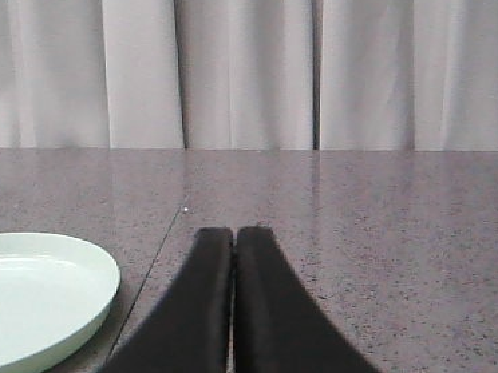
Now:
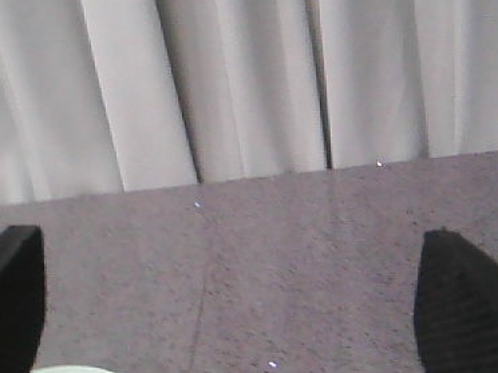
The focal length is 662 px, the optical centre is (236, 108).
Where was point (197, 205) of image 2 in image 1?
[179, 166]
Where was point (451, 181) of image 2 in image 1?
[434, 167]
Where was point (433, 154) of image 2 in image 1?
[418, 148]
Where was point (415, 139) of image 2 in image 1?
[402, 132]
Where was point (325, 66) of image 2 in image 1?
[323, 45]
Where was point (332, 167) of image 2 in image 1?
[318, 148]
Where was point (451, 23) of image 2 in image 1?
[447, 19]
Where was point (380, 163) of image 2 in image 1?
[365, 150]
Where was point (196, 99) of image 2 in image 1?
[194, 63]
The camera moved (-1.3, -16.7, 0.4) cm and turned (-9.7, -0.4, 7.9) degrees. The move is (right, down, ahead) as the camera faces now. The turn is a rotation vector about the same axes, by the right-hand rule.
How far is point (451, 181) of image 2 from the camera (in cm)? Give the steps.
Match in image 1: (434, 167)
Lens distortion: small
With the camera's turn undone = (434, 167) rotated by (9.7, 0.4, -7.9) degrees = (438, 27)
Parallax in y = 27 − 181 = -154 px
Pixels from centre = 27 − 108 = -81 px
Depth = (focal length × move down − pixels from centre × move ahead) ÷ parallax = (662 × (-16.7) − (-81) × 0.4) ÷ (-154) = (-11055.4 − (-32.4)) ÷ (-154) = -11023 ÷ (-154) = 71.6 cm
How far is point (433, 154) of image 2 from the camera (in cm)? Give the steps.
Match in image 1: (418, 148)
Lens distortion: small
With the camera's turn undone = (418, 148) rotated by (9.7, 0.4, -7.9) degrees = (420, 10)
Parallax in y = 10 − 154 = -144 px
Pixels from centre = 10 − 108 = -98 px
Depth = (focal length × move down − pixels from centre × move ahead) ÷ parallax = (662 × (-16.7) − (-98) × 0.4) ÷ (-144) = (-11055.4 − (-39.2)) ÷ (-144) = -11016.2 ÷ (-144) = 76.5 cm
